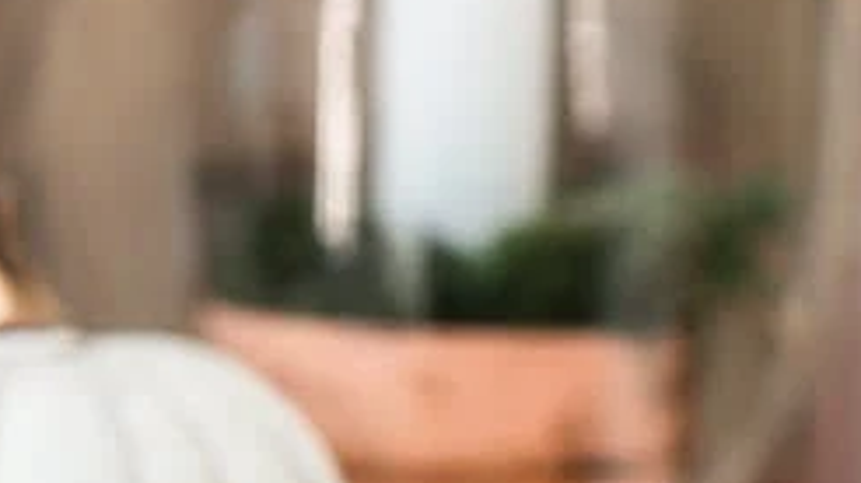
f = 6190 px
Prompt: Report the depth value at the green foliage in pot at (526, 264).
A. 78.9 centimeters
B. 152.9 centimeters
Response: A.

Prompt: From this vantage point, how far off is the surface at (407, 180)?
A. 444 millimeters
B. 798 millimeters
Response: B.

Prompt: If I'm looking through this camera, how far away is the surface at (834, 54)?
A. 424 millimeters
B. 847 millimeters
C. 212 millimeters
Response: B.

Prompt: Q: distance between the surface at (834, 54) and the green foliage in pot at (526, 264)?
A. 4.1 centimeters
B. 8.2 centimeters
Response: B.

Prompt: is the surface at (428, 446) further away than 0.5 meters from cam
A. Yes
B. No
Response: A.

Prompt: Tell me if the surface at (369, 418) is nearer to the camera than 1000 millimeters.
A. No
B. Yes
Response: B.

